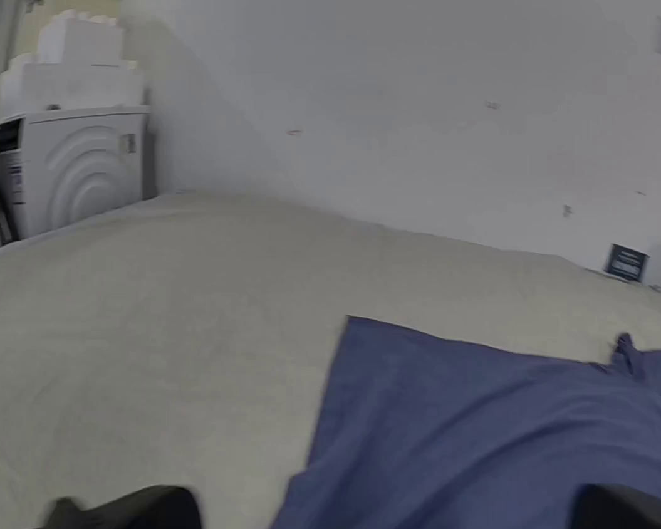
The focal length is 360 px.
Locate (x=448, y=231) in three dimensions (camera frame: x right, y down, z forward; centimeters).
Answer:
(40.1, -12.0, 117.8)

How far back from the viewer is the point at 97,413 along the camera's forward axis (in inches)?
11.73

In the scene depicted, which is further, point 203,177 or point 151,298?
point 203,177

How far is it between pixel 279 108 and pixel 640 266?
145.7cm

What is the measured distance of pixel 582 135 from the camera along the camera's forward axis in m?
0.949

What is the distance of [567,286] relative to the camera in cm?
79.2

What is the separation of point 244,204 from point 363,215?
0.408m

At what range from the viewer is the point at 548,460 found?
28.0 centimetres

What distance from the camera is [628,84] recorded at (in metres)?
0.834

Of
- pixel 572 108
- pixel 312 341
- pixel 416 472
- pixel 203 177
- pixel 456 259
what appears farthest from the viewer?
pixel 203 177

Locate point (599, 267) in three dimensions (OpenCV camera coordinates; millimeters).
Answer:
(980, -20, 1052)

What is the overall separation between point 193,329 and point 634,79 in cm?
146.7

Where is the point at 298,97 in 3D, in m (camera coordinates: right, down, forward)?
(-0.126, -0.587, 1.175)

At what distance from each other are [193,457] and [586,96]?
1374 millimetres

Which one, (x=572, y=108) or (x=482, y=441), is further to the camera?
(x=572, y=108)

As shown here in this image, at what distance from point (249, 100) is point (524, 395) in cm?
126.5

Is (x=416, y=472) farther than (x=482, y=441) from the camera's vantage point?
No

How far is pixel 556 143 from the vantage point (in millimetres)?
987

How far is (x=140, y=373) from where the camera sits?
364 millimetres

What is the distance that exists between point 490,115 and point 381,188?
0.445 meters

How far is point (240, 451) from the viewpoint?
285 mm

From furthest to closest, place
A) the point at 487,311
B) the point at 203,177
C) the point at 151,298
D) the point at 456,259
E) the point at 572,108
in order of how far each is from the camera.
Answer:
the point at 203,177 > the point at 572,108 > the point at 456,259 > the point at 487,311 > the point at 151,298

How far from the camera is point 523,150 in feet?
3.370
